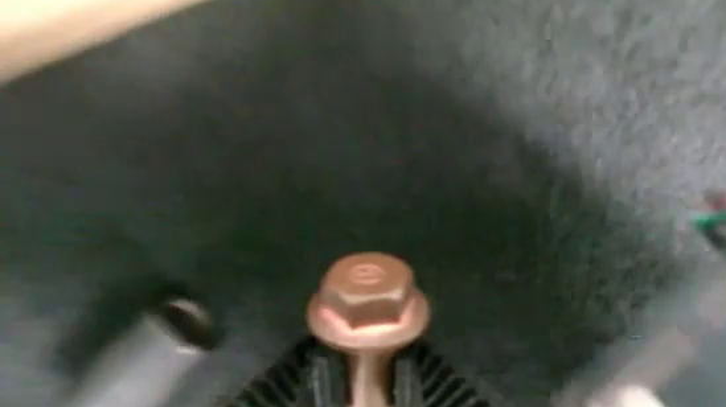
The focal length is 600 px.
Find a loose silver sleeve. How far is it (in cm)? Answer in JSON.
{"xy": [139, 369], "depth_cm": 14.1}
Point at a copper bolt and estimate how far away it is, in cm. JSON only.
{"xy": [366, 304], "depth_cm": 10.9}
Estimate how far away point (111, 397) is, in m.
0.145
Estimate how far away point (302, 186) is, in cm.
12.8
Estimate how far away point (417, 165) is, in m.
0.128
